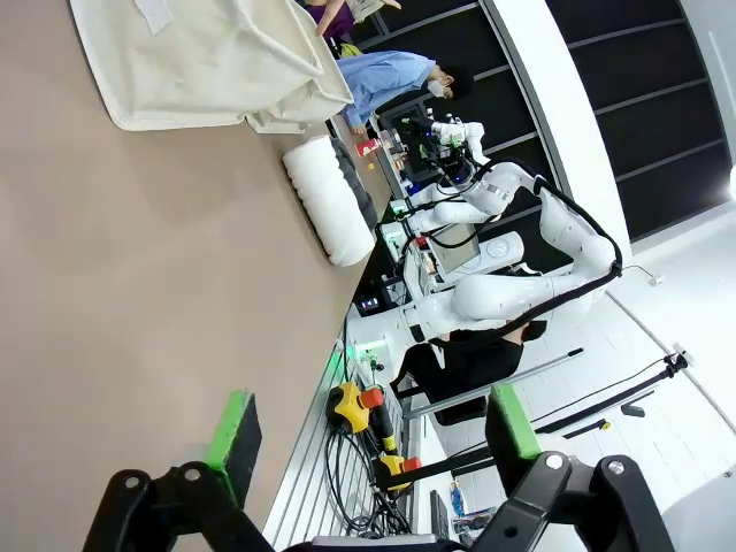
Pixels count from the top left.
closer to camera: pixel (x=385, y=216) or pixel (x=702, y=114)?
Pixel (x=385, y=216).
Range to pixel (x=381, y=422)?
0.91 meters.
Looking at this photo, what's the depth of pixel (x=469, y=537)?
1.14 meters.
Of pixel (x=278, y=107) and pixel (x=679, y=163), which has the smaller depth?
Pixel (x=278, y=107).
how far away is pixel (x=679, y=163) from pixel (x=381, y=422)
4.55 meters.
